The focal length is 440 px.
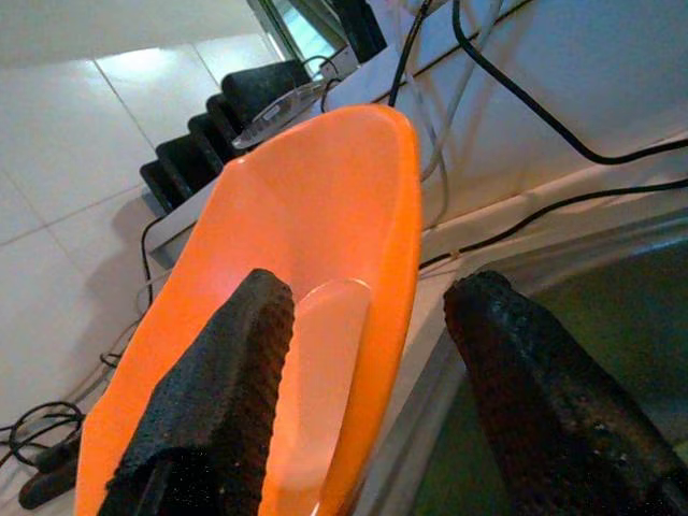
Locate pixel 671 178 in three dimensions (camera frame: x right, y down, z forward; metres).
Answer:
(0.275, -0.065, 0.359)

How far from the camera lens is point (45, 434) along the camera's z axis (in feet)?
2.083

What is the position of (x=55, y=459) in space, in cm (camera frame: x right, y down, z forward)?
(-37.8, 26.6, 56.2)

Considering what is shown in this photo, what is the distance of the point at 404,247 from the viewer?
100mm

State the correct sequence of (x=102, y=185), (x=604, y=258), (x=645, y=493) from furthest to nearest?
(x=102, y=185) → (x=604, y=258) → (x=645, y=493)

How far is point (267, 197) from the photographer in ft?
0.759

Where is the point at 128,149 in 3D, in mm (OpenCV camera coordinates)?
(-428, -211, 849)

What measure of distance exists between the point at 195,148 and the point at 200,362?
759 millimetres

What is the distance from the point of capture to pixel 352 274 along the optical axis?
0.201 metres

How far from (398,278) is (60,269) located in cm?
79.2

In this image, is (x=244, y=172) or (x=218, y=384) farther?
(x=244, y=172)

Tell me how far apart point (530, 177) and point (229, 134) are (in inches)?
17.96

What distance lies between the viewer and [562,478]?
0.061m

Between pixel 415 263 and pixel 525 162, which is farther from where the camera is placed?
pixel 525 162

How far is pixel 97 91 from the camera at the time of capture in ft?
2.745

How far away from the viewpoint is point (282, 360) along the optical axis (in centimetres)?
8.8

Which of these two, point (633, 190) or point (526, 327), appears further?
point (633, 190)

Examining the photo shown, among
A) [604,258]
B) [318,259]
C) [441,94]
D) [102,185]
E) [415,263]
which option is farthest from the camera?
[102,185]

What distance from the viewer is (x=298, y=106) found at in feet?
1.584

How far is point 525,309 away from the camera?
0.256ft

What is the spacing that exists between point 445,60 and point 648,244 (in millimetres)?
233

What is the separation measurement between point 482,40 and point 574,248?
0.191 m

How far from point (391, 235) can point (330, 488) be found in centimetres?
5.5
